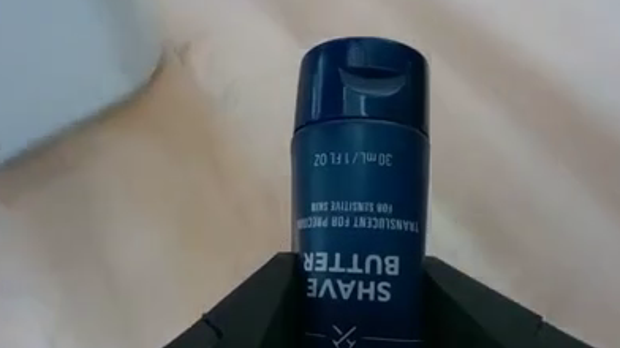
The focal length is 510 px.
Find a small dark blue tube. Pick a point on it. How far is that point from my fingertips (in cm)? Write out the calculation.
Where the fingertips would meet: at (357, 276), depth: about 11.0 cm
Small dark blue tube: at (361, 166), depth: about 9.4 cm
Ahead = object depth - fingertip depth = 9.4 - 11.0 = -1.6 cm
Right of the fingertips: about -0.1 cm
Down from the fingertips: about -2.3 cm
Total distance = sqrt(ahead^2 + right^2 + down^2) = sqrt((-1.6)^2 + (-0.1)^2 + (-2.3)^2) = 2.8 cm
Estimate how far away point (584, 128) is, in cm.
18.5
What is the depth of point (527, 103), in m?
0.194
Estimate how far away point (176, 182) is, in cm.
19.3
